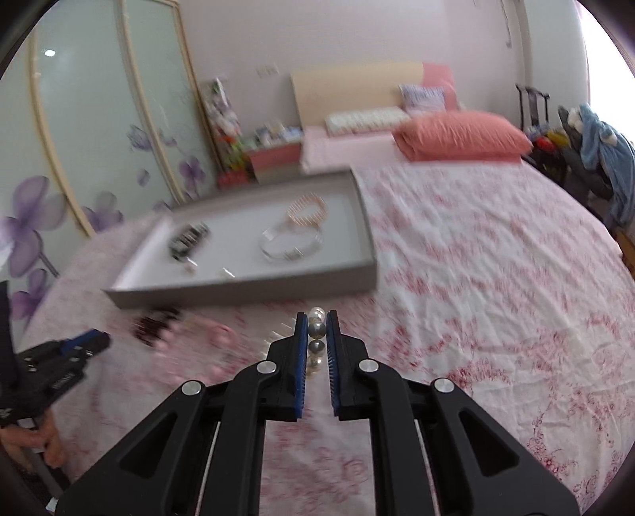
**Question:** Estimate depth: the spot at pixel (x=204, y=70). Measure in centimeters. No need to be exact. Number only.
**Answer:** 157

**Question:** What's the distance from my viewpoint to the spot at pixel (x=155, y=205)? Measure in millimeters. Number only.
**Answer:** 1294

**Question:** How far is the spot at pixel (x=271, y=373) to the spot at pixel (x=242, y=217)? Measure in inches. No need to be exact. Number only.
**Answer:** 12

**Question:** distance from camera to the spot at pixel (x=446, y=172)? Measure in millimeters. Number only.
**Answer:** 352

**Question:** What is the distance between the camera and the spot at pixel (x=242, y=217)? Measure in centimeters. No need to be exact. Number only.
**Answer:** 34

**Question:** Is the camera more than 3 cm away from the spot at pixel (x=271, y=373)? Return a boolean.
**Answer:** True

